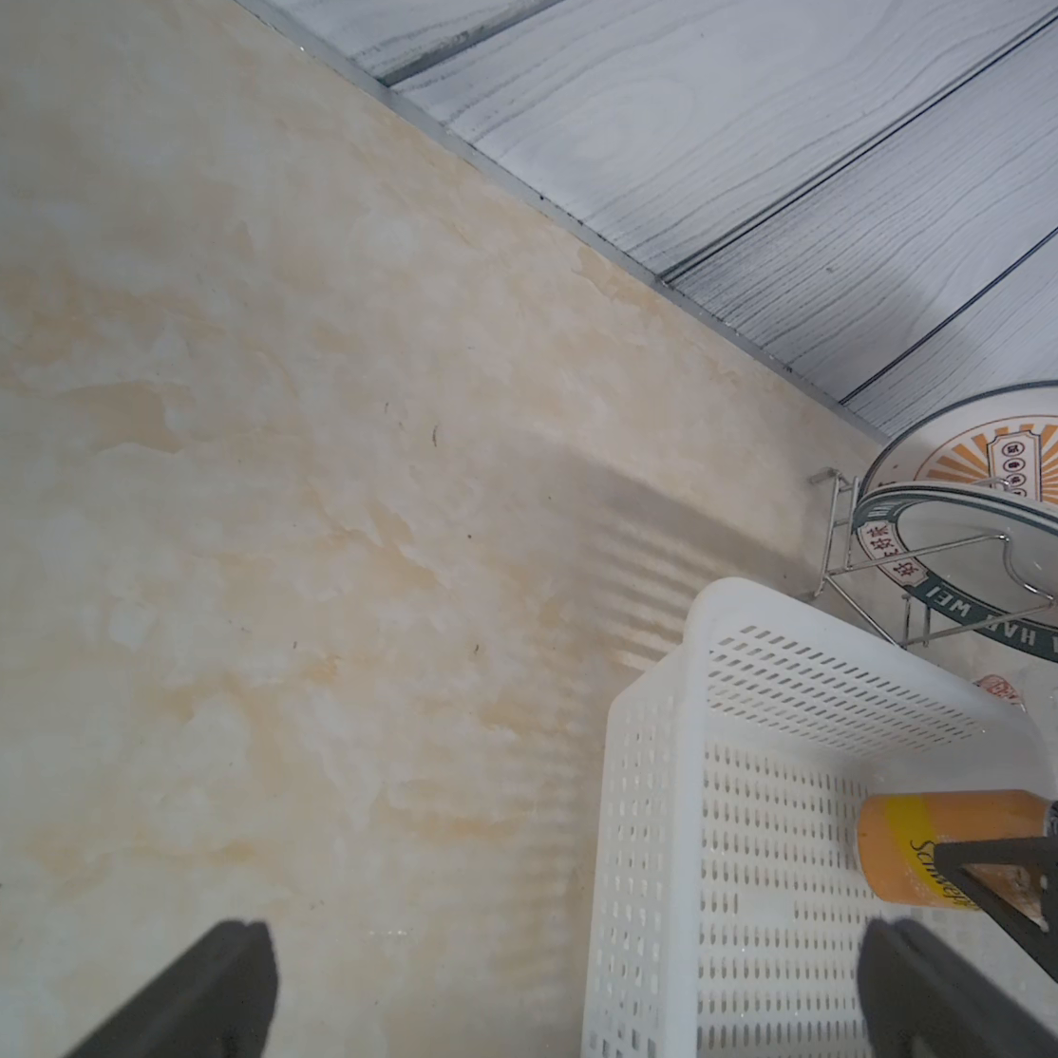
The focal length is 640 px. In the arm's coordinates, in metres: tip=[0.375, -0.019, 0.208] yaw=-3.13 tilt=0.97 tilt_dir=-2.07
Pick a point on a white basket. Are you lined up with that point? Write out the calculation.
White basket: pixel (783, 718)
Going straight down, the gripper lands at: (257, 856)
Offset right in the image ≈ 0.288 m
Offset up in the image ≈ 0.063 m
Image right, in the arm's axes = (cos(yaw), sin(yaw)) = (cos(-3.13), sin(-3.13)) = (-1.000, -0.012)
Image up, in the arm's axes = (-sin(yaw), cos(yaw)) = (0.012, -1.000)
Move = offset right × image right + offset up × image up = 0.288 × (-1.000, -0.012) + 0.063 × (0.012, -1.000) = (-0.287, -0.066) m
New position = tip + move = (0.375, -0.019) + (-0.287, -0.066) = (0.088, -0.085) m
Distance to move = √((-0.287)² + (-0.066)²) = 0.294 m
Lined up (within 0.02 m)? 0.294 ≥ 0.02, so no
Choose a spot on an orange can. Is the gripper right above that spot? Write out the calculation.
Orange can: pixel (909, 821)
Going straight down, the gripper lands at: (257, 856)
Offset right in the image ≈ 0.355 m
Offset up in the image ≈ 0.007 m
Image right, in the arm's axes = (cos(yaw), sin(yaw)) = (cos(-3.13), sin(-3.13)) = (-1.000, -0.012)
Image up, in the arm's axes = (-sin(yaw), cos(yaw)) = (0.012, -1.000)
Move = offset right × image right + offset up × image up = 0.355 × (-1.000, -0.012) + 0.007 × (0.012, -1.000) = (-0.355, -0.011) m
New position = tip + move = (0.375, -0.019) + (-0.355, -0.011) = (0.020, -0.030) m
Distance to move = √((-0.355)² + (-0.011)²) = 0.355 m
Lined up (within 0.02 m)? 0.355 ≥ 0.02, so no
